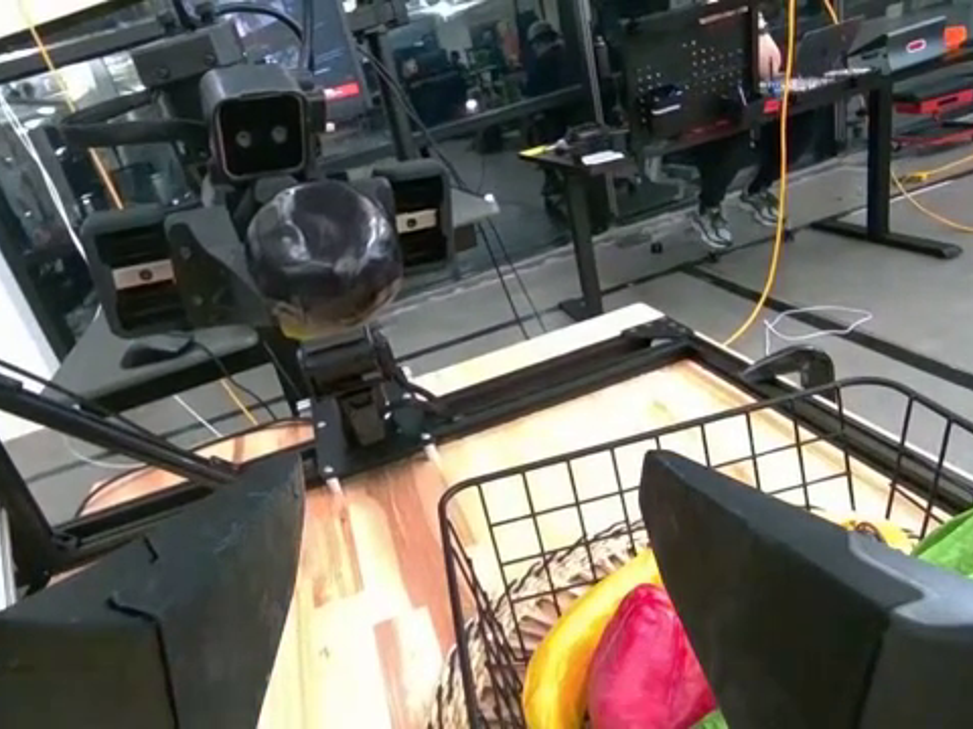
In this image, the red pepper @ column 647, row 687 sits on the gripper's right.
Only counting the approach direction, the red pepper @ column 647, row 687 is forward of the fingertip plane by 0.15 metres.
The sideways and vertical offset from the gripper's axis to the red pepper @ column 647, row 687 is 0.10 metres to the right and 0.20 metres down.
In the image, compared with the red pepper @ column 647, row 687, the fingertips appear higher.
